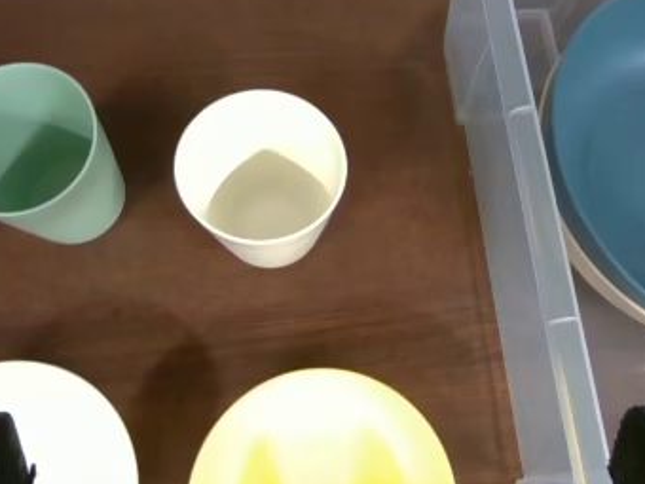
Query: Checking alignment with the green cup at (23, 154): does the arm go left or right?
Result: left
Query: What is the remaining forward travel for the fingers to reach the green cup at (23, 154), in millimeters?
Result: 251 millimeters
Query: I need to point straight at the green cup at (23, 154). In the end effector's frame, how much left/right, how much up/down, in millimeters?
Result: left 168 millimeters, then down 42 millimeters
